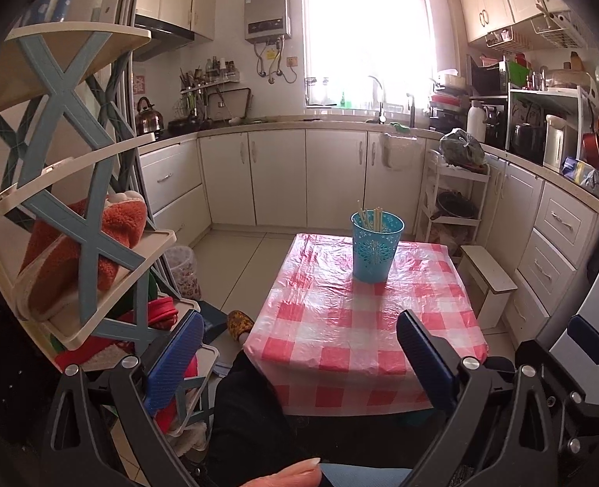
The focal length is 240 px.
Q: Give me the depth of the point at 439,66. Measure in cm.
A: 129.5 cm
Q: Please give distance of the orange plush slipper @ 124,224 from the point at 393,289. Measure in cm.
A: 59.0 cm
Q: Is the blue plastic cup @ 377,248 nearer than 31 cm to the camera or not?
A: no
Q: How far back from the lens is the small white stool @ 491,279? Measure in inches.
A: 31.5 in
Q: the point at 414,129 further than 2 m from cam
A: no
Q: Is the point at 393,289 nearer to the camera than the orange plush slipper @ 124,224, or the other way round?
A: the orange plush slipper @ 124,224
